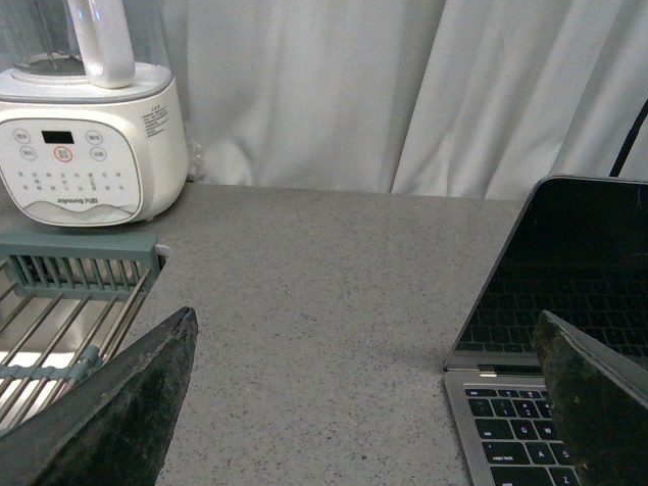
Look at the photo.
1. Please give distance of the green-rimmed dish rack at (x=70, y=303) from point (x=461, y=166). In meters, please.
About 0.607 meters.
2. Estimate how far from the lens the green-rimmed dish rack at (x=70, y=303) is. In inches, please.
About 20.8 inches.
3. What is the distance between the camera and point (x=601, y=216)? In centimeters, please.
Roughly 23.0 centimeters.
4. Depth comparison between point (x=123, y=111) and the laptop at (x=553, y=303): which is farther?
Point (x=123, y=111) is the more distant one.
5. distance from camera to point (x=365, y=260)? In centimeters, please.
It's about 50.9 centimeters away.
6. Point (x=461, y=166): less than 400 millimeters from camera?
No.
